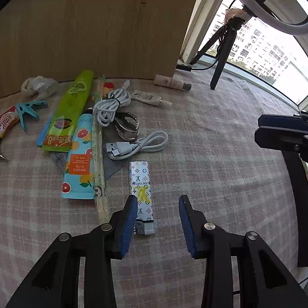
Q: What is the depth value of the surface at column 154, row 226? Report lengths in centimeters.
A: 14 centimeters
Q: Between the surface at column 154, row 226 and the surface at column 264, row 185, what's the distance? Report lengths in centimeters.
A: 21 centimeters
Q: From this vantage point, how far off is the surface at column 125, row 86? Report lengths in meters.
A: 0.19 meters
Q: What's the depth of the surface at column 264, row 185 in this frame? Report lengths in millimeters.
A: 202 millimeters
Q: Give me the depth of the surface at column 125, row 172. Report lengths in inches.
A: 6 inches
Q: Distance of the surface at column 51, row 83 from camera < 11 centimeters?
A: nope
